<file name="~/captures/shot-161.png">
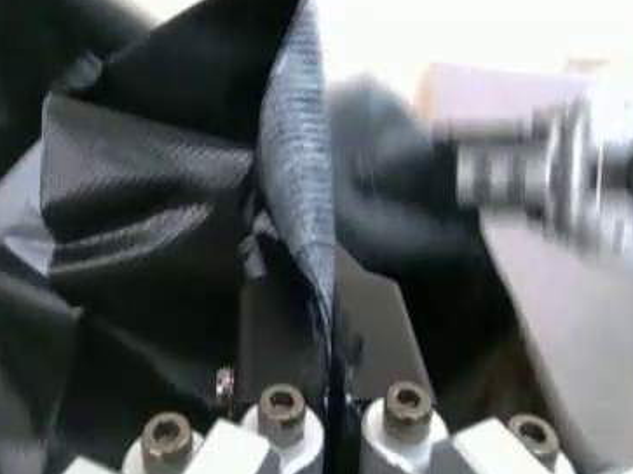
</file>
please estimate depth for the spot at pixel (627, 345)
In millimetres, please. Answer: 641
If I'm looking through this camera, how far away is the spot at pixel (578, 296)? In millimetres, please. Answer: 664
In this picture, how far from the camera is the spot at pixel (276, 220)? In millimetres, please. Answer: 130
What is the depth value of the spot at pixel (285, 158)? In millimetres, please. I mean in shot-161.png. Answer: 126
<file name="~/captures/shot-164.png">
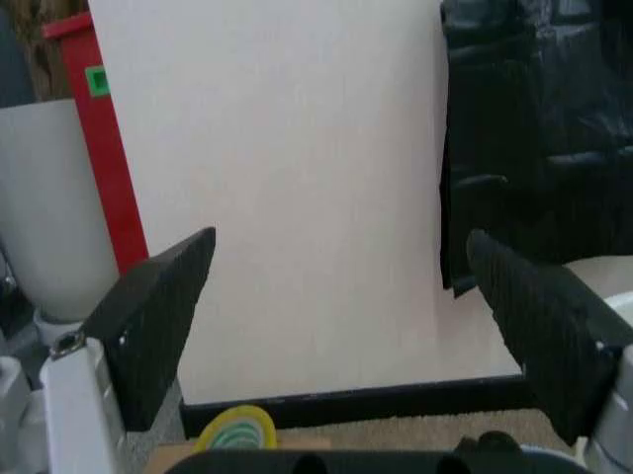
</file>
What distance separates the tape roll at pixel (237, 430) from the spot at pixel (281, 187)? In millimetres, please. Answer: 279
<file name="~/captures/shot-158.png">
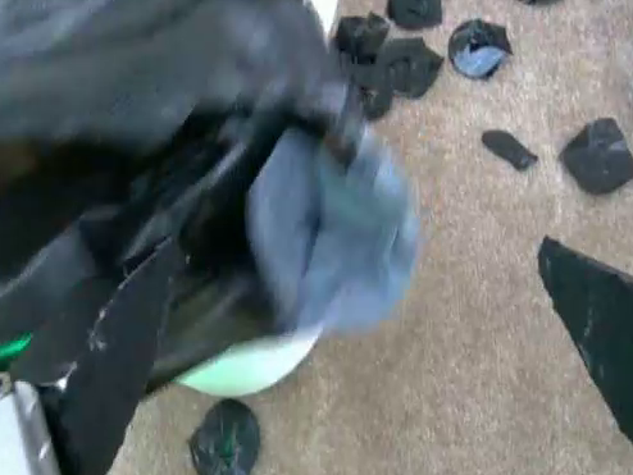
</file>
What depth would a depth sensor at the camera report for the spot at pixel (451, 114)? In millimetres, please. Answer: 466
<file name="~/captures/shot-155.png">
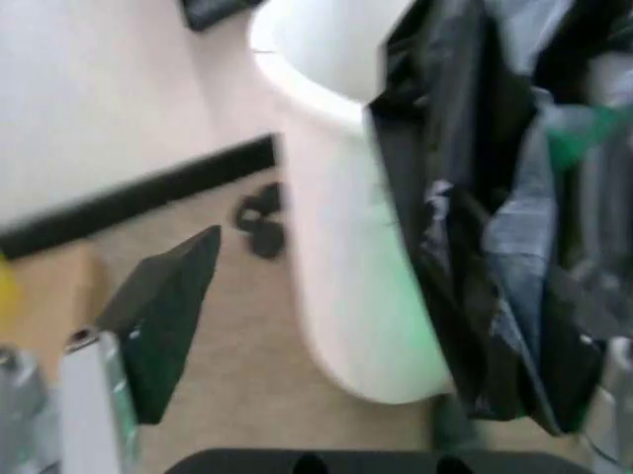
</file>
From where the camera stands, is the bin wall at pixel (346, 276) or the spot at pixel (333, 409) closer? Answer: bin wall at pixel (346, 276)
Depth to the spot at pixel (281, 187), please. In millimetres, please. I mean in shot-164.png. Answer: 478
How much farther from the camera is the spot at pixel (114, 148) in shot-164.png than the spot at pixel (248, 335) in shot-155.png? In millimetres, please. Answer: 264
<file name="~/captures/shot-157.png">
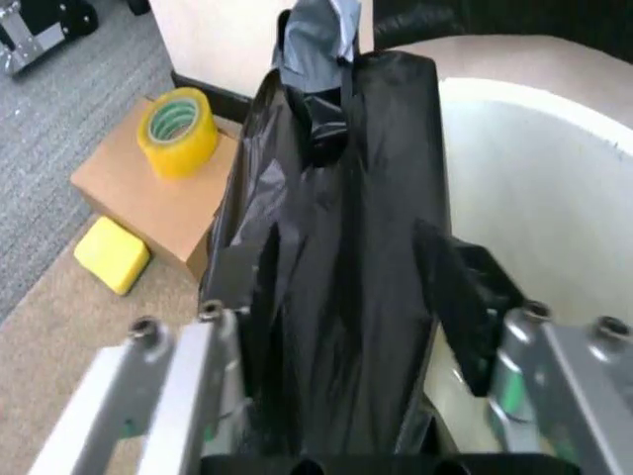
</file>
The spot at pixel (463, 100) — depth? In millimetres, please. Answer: 203
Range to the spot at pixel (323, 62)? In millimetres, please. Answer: 168
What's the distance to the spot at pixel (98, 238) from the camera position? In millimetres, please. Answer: 510
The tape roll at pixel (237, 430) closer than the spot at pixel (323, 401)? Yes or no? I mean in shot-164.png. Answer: yes
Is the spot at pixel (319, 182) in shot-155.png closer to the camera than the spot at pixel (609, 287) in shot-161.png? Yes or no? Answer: yes
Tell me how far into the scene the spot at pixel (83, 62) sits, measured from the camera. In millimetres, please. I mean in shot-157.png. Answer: 874
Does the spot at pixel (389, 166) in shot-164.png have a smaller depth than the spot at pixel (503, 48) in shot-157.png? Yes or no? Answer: no
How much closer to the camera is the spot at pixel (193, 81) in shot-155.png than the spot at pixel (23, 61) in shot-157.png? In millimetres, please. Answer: 368
